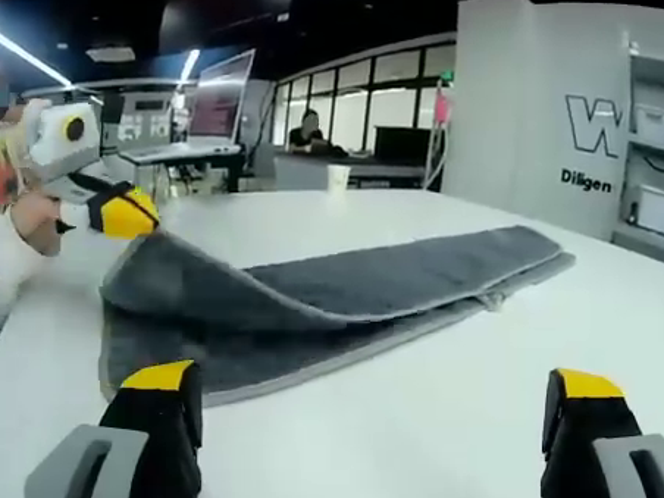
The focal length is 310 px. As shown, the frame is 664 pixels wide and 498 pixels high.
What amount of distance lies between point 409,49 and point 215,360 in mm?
4593

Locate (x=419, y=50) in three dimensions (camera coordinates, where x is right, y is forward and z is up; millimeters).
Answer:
(1134, 3473, 2696)

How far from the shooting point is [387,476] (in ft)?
0.43

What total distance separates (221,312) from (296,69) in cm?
619.4

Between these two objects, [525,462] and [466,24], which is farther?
[466,24]

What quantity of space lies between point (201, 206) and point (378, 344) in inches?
22.35

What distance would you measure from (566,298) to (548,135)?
2.43 metres

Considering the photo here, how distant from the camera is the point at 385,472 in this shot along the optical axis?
13.4 centimetres

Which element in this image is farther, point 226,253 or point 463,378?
point 226,253

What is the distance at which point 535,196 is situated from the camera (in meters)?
2.20

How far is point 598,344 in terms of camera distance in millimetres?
223

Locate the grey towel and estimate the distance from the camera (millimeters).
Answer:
(362, 297), 309 millimeters

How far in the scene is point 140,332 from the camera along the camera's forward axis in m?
0.21

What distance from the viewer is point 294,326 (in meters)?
0.25

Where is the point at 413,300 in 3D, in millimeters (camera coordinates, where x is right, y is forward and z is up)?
(83, 307, -53)

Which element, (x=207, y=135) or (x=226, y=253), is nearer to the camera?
(x=226, y=253)

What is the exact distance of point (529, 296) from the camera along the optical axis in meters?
0.34

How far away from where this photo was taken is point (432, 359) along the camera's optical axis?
231 mm
